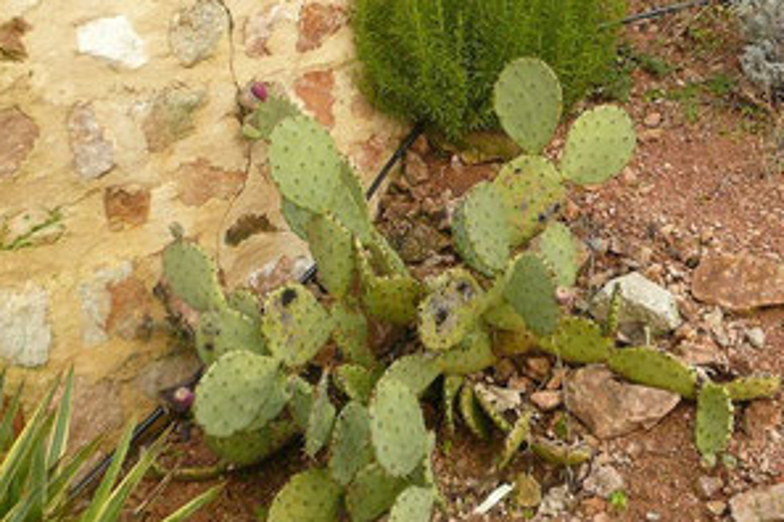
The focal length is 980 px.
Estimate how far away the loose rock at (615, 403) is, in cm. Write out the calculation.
Opposite edges: (565, 379), (667, 415)
Actual span ≈ 26.1 cm
Span in pixels = √((667 − 565)² + (415 − 379)²) = 108 px
Distance = focal length × actual span ÷ span in pixels = 980 × 26.1 ÷ 108 = 236.8 cm
